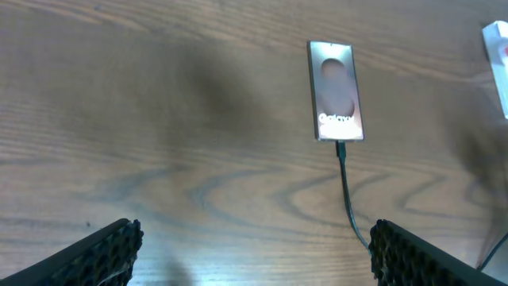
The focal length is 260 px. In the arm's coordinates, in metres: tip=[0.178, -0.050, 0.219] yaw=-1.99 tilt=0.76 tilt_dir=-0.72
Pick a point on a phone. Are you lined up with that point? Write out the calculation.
Phone: pixel (334, 86)
Where the gripper would land if it went straight down: (202, 220)
Error right in the image ~ 0.189 m
Error up in the image ~ 0.202 m
Image right, in the arm's axes = (cos(yaw), sin(yaw)) = (cos(-1.99), sin(-1.99)) = (-0.407, -0.913)
Image up, in the arm's axes = (-sin(yaw), cos(yaw)) = (0.913, -0.407)
Move = error right * image right + error up * image up = 0.189 * (-0.407, -0.913) + 0.202 * (0.913, -0.407) = (0.108, -0.255) m
Target = tip + move = (0.178, -0.050) + (0.108, -0.255) = (0.286, -0.305) m
Length of the move = sqrt(0.108**2 + (-0.255)**2) = 0.277 m
Lined up (within 0.02 m)? 0.277 >= 0.02, so no
